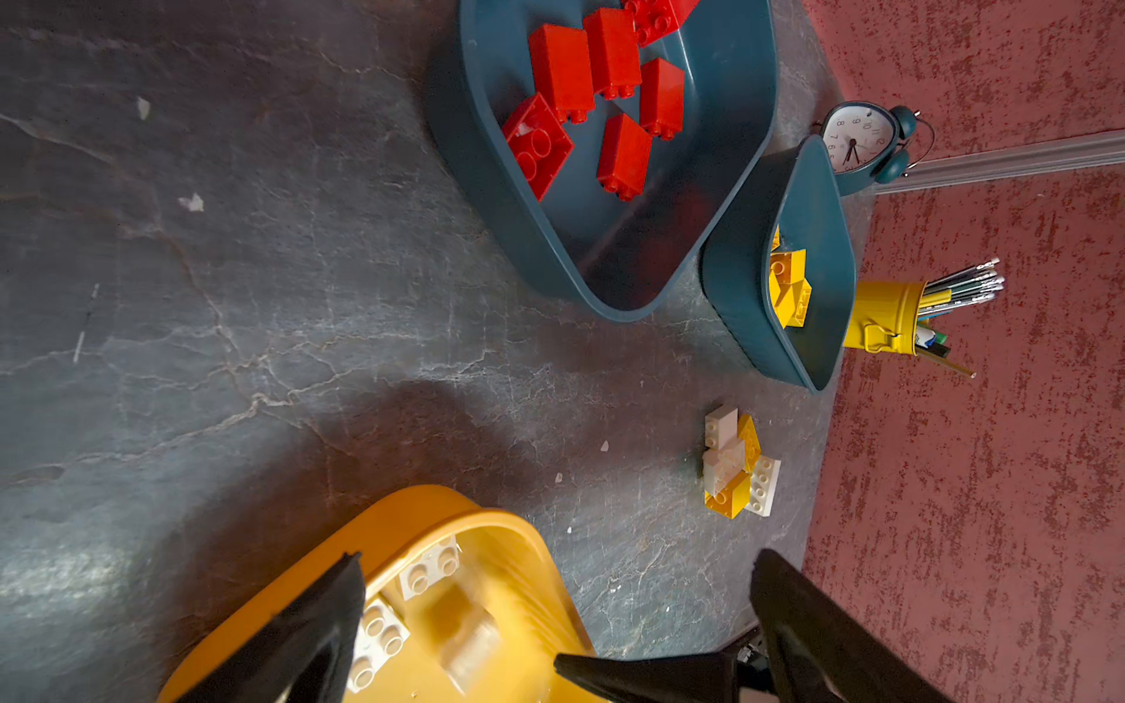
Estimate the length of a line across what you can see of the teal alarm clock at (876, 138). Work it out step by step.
Actual span ≈ 9.5 cm
Edges: (866, 102), (889, 182)
Span in the image = √((889 - 866)² + (182 - 102)²) = 83 px
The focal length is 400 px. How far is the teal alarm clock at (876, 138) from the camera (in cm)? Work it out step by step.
Distance = focal length × actual span / span in the image = 400 × 9.5 / 83 = 45.8 cm
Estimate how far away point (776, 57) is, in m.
0.275
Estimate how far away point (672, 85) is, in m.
0.280
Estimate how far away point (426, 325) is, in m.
0.204
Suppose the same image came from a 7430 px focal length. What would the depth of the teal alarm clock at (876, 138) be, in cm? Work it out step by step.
Distance = focal length × actual span / span in the image = 7430 × 9.5 / 83 = 850.4 cm
